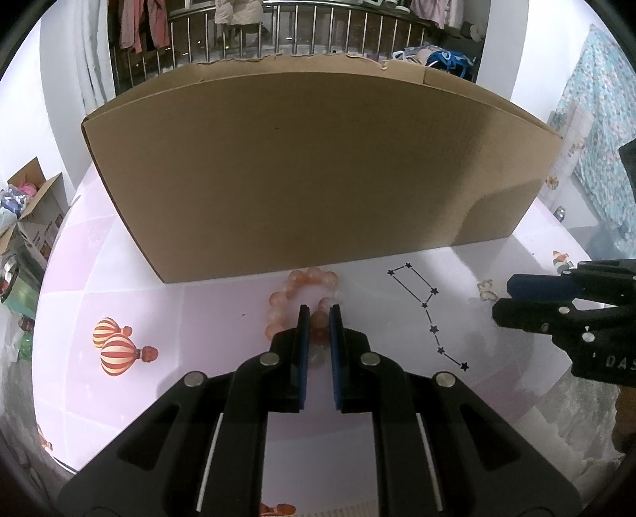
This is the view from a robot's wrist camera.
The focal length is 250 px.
distance camera to the spot at x=396, y=152 ... 10 cm
the spot at x=173, y=74 distance from lens ... 14 cm
the spot at x=134, y=399 z distance from camera ... 9 cm
the spot at x=234, y=143 ↔ the spot at x=151, y=389 distance ... 13 cm
closest to lens, the spot at x=151, y=389 or the spot at x=436, y=293 ... The spot at x=151, y=389
nearer of the spot at x=343, y=245 and the spot at x=234, y=143 ... The spot at x=234, y=143
